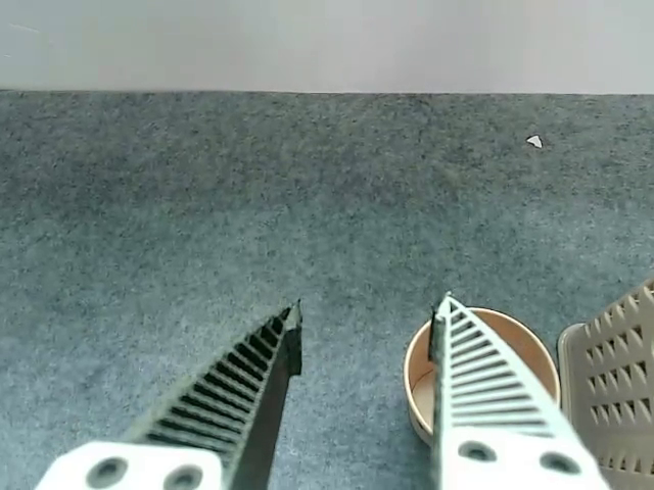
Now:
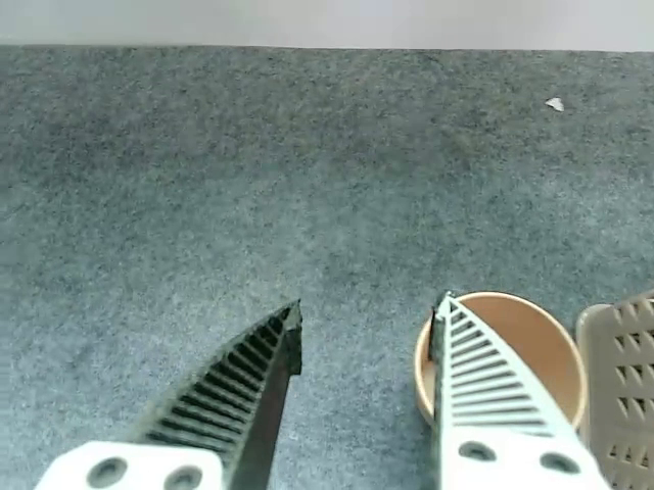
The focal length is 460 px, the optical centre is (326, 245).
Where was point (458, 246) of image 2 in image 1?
[447, 271]
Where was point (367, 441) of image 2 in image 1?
[363, 456]
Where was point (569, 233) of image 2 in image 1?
[551, 258]
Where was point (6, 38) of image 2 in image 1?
[33, 84]
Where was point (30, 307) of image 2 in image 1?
[47, 331]
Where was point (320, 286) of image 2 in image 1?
[319, 309]
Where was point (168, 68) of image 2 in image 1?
[182, 112]
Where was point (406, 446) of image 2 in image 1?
[400, 461]
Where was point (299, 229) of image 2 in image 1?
[300, 256]
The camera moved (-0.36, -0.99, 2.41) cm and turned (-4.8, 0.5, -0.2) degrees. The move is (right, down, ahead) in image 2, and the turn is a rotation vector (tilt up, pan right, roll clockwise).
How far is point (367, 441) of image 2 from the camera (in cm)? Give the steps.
Same point in image 1: (363, 456)
Lens distortion: small
Corrected for the turn = (363, 456) rotated by (4.8, -0.5, 0.2) degrees = (357, 411)
Parallax in y = 411 - 441 = -30 px
Pixels from centre = 411 - 245 = 166 px
Depth = (focal length × move down - pixels from centre × move ahead) / parallax = (460 × (-0.99) - 166 × 2.41) / (-30) = (-455.4 - 400.06) / (-30) = -855.46 / (-30) = 28.5 cm
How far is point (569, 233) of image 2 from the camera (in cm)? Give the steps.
Same point in image 1: (551, 258)
Lens distortion: small
Corrected for the turn = (551, 258) rotated by (4.8, -0.5, 0.2) degrees = (546, 220)
Parallax in x = 546 - 569 = -23 px
Pixels from centre = 546 - 326 = 220 px
Depth = (focal length × move right - pixels from centre × move ahead) / parallax = (460 × (-0.36) - 220 × 2.41) / (-23) = (-165.6 - 530.2) / (-23) = -695.8 / (-23) = 30.3 cm
